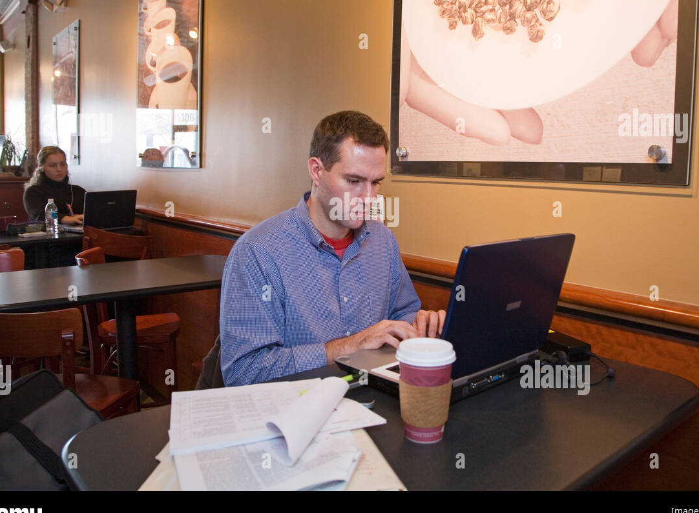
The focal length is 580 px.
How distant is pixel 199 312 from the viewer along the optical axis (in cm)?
396

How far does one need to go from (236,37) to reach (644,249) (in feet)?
9.28

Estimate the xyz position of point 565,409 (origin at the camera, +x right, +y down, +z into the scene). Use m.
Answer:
(0.47, 0.33, 1.26)

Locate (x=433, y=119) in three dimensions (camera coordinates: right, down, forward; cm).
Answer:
(33, -54, 223)

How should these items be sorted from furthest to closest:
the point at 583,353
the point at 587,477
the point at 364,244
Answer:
the point at 364,244 > the point at 583,353 > the point at 587,477

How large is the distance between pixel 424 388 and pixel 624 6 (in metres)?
1.32

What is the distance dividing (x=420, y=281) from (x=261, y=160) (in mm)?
1479

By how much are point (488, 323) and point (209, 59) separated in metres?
3.28

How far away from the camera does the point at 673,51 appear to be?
1.54 metres

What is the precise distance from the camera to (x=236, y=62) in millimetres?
3601

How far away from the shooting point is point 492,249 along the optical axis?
116 cm

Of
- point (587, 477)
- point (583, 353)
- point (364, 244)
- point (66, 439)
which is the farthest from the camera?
point (364, 244)

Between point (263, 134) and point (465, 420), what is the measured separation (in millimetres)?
2549

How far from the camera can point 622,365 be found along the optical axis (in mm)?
1554

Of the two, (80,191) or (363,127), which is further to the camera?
(80,191)

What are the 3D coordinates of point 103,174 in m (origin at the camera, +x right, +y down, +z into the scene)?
(-2.53, -0.84, 5.98)

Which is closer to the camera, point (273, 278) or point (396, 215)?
point (273, 278)

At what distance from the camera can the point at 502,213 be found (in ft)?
6.65

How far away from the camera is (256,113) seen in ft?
11.3

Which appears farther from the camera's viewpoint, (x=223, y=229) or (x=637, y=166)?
(x=223, y=229)

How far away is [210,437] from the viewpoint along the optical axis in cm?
102

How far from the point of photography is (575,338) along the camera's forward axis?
1.70 m

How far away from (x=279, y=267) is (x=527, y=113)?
976mm
